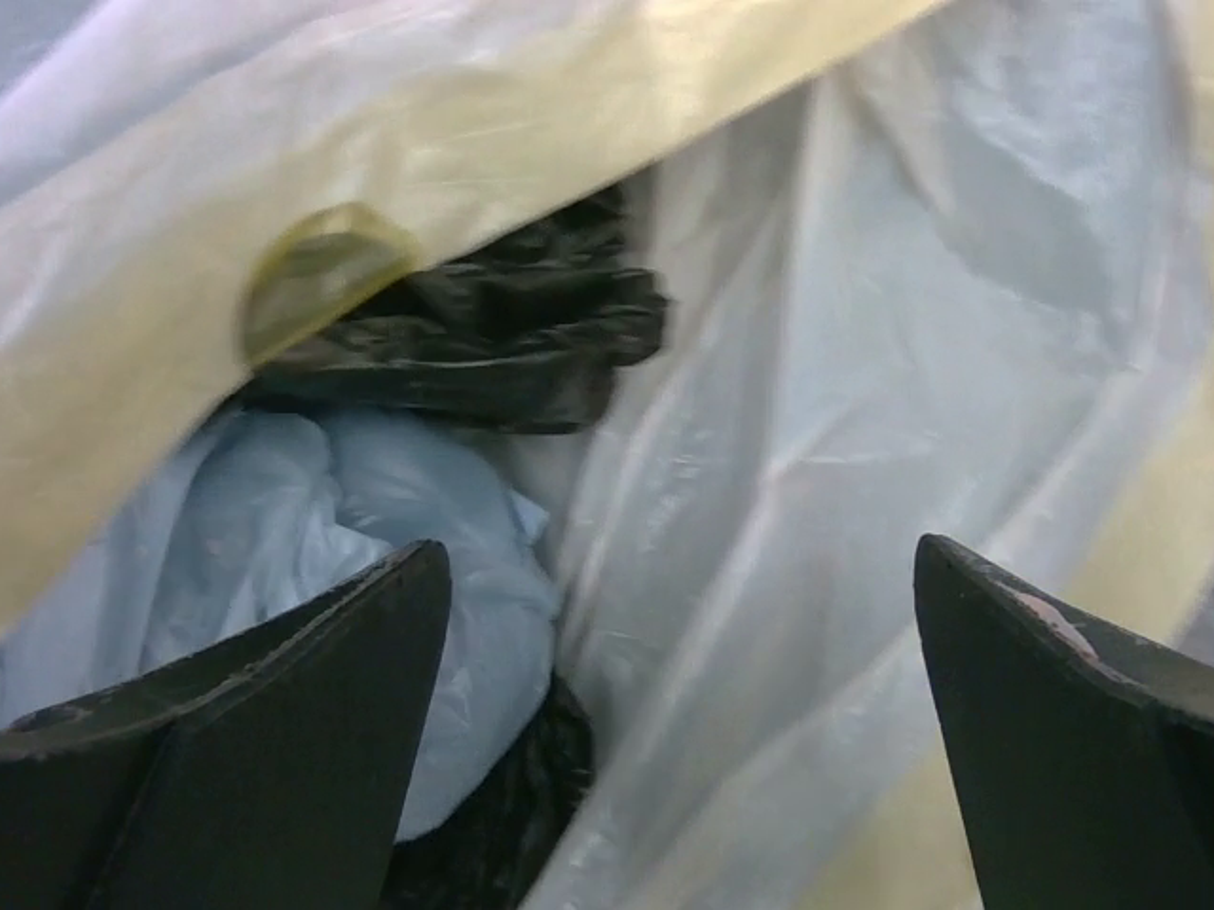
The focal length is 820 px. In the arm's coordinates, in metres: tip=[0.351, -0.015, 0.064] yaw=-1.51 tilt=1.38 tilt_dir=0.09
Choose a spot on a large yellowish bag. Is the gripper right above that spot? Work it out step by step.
Large yellowish bag: pixel (936, 285)
Going straight down, the gripper lands at: (700, 609)
Offset right in the picture: about 0.061 m
Offset up in the picture: about 0.083 m
Picture right, in the arm's axes = (cos(yaw), sin(yaw)) = (cos(-1.51), sin(-1.51)) = (0.061, -0.998)
Picture up, in the arm's axes = (-sin(yaw), cos(yaw)) = (0.998, 0.061)
Move = offset right * picture right + offset up * picture up = 0.061 * (0.061, -0.998) + 0.083 * (0.998, 0.061) = (0.087, -0.056) m
New position = tip + move = (0.351, -0.015) + (0.087, -0.056) = (0.438, -0.071) m
Length of the move = sqrt(0.087^2 + (-0.056)^2) = 0.103 m
Lined up (within 0.02 m)? 0.103 >= 0.02, so no
